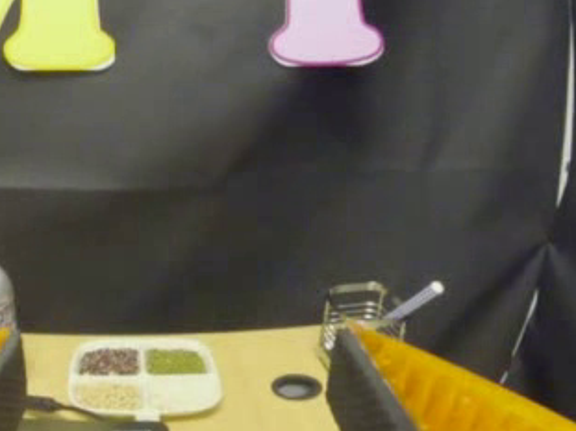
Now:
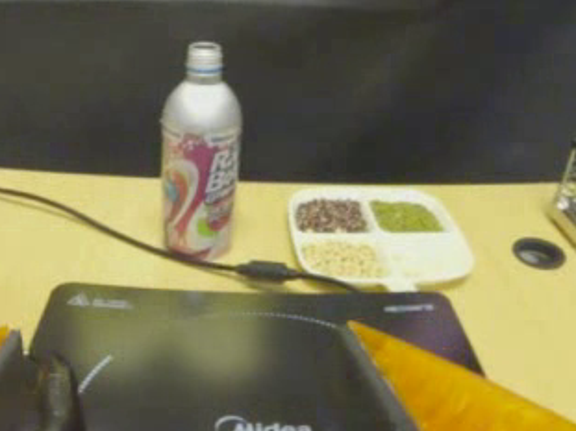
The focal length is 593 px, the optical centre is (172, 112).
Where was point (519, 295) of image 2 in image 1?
[264, 422]
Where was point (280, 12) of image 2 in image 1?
[77, 195]
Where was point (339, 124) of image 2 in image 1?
[138, 285]
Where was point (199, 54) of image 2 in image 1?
out of view
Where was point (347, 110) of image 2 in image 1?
[143, 272]
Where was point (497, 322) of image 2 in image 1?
out of view
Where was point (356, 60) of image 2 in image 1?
[147, 229]
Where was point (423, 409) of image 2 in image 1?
on the gripper
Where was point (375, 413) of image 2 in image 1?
on the gripper
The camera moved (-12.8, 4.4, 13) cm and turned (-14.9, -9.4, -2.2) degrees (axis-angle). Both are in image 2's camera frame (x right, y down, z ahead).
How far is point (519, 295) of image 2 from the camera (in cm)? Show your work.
Same point in image 1: (264, 422)
Lens distortion: too large to triangulate
Estimated depth ≈ 41.0 cm
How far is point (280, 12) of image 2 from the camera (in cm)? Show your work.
Same point in image 1: (77, 195)
Lens distortion: too large to triangulate
Estimated depth ≈ 68.9 cm
